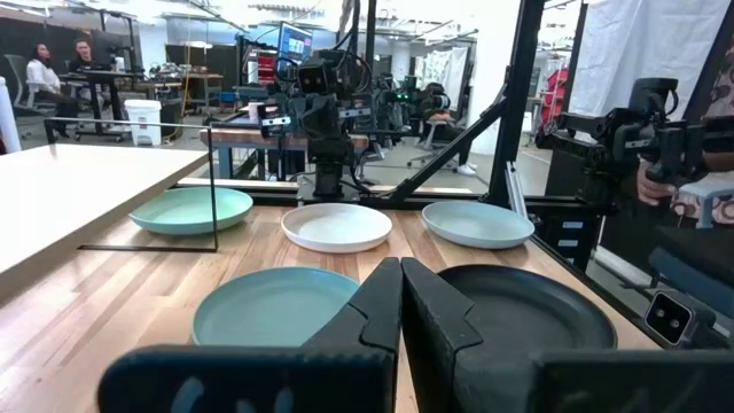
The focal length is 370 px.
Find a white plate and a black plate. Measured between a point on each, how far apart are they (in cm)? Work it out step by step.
White plate: at (340, 228), depth ≈ 65.0 cm
Black plate: at (531, 316), depth ≈ 43.0 cm
Difference in the image plane ≈ 25.7 cm
Depth difference = 65.0 - 43.0 = 22.0 cm
Straight-line distance = sqrt(difference in the image plane^2 + depth difference^2) = sqrt(25.7^2 + 22.0^2) = 33.8 cm
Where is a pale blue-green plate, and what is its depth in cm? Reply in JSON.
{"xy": [177, 213], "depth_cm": 65.4}
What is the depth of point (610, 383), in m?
0.04
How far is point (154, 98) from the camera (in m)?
4.21
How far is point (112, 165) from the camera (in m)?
0.39
